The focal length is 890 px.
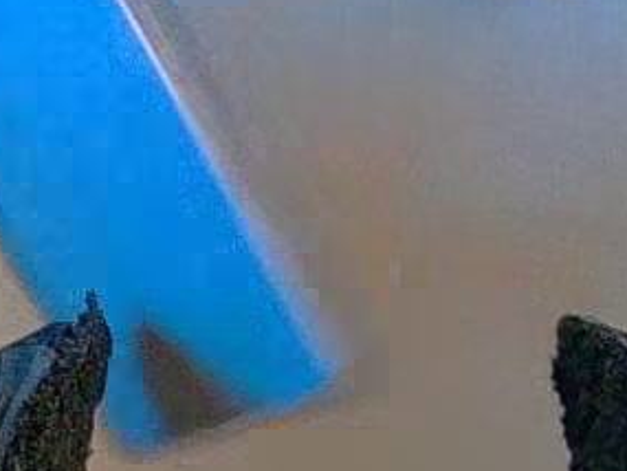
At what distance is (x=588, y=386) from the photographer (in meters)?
0.107

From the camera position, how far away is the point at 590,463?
10.5 cm

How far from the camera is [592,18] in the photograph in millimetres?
355

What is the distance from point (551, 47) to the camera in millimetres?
365

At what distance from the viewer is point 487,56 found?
374mm

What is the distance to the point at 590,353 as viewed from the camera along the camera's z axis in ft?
0.354

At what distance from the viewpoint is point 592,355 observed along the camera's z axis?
0.107 metres
